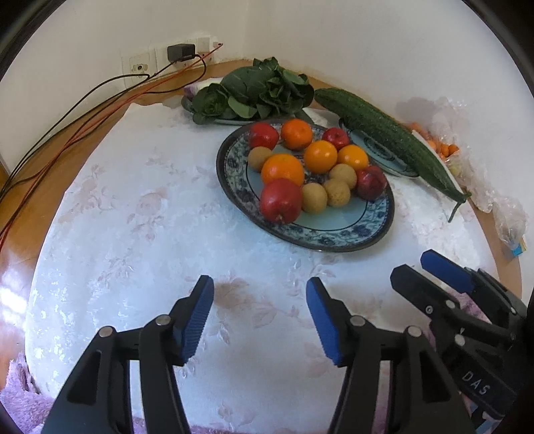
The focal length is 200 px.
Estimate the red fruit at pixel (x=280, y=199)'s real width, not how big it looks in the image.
about 3.0 cm
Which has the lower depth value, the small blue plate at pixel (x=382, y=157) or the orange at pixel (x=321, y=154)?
the orange
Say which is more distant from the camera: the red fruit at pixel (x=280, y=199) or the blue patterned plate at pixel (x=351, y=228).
the blue patterned plate
